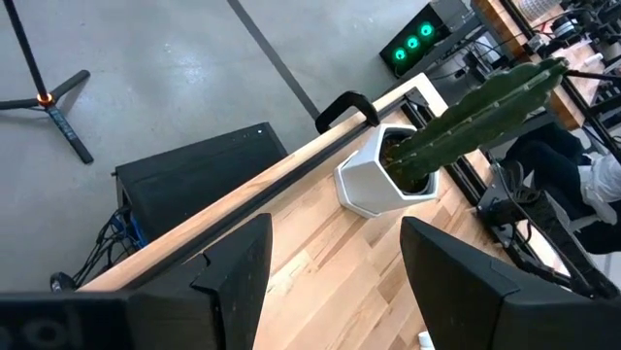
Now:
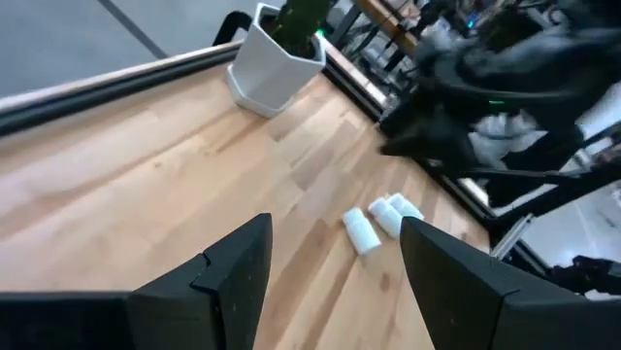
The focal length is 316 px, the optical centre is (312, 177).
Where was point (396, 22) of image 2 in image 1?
[523, 41]
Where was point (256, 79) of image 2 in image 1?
[365, 196]
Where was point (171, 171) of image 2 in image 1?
[280, 294]
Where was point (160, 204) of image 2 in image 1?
[269, 331]
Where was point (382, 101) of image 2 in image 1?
[486, 174]
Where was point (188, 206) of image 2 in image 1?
[290, 331]
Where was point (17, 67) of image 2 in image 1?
[148, 59]
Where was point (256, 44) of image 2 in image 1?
[373, 175]
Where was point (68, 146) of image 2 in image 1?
hidden
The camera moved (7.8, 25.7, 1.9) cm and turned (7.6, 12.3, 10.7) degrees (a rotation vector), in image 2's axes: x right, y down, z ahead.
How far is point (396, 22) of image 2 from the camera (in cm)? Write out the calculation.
Same point in image 1: (523, 41)
Lens distortion: small
With the camera's turn undone = (523, 41) rotated by (-7.6, -12.3, -10.7) degrees = (409, 73)
Shift in y = 73 - 22 = 51 px
Pixels from centre = 73 - 177 = -104 px
Depth = (focal length * move down - pixels from centre * move ahead) / shift = (316 * 25.7 - (-104) * 1.9) / 51 = (8121.2 - (-197.6)) / 51 = 8318.8 / 51 = 163.1 cm
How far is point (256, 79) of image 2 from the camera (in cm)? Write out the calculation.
Same point in image 1: (365, 196)
Lens distortion: small
With the camera's turn undone = (365, 196) rotated by (-7.6, -12.3, -10.7) degrees = (304, 234)
Shift in y = 234 - 79 = 155 px
Pixels from centre = 234 - 177 = 57 px
Depth = (focal length * move down - pixels from centre * move ahead) / shift = (316 * 25.7 - 57 * 1.9) / 155 = (8121.2 - 108.3) / 155 = 8012.9 / 155 = 51.7 cm
